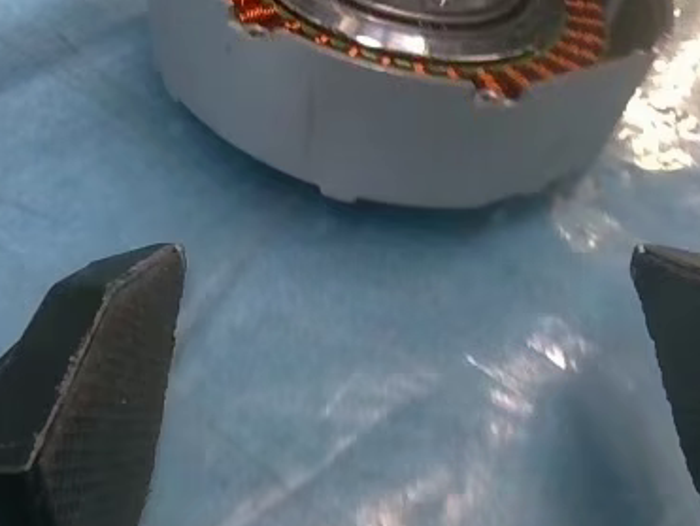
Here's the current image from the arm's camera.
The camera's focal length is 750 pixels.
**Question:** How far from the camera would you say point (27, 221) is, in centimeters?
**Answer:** 11.3 centimeters.

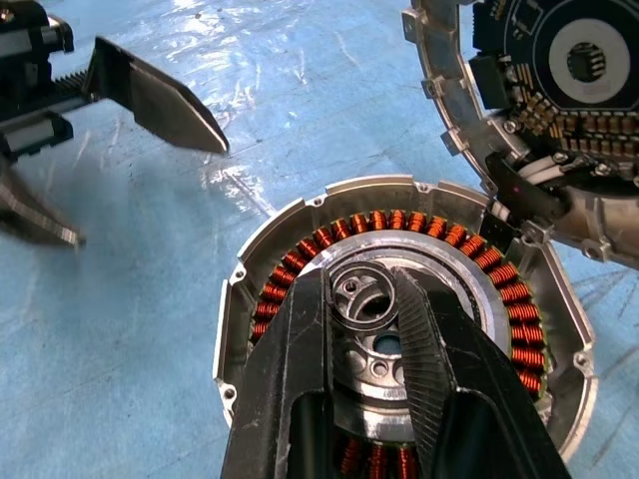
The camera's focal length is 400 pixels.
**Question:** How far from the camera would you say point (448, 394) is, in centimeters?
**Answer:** 6.1 centimeters.

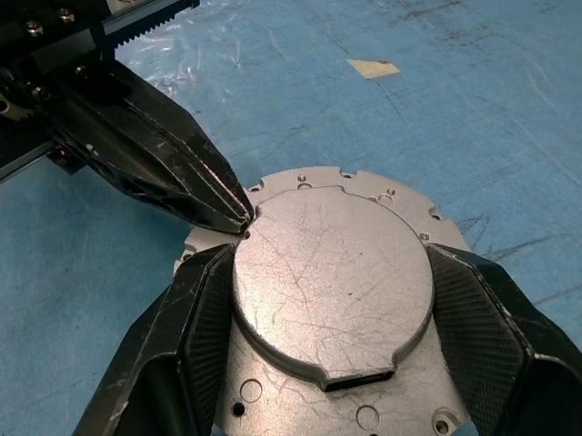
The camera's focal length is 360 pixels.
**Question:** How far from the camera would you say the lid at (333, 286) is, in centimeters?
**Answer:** 8.9 centimeters.

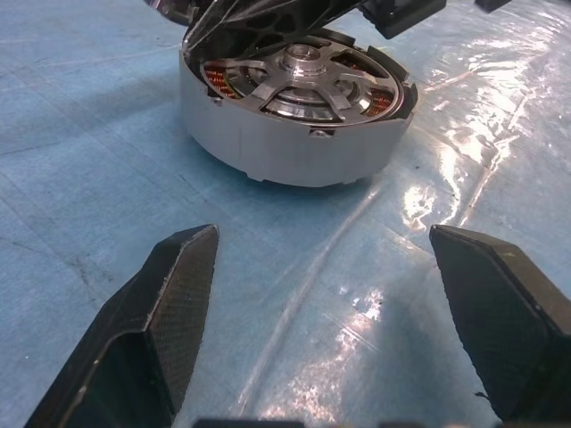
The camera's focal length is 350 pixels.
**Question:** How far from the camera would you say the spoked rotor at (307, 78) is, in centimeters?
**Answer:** 12.7 centimeters.

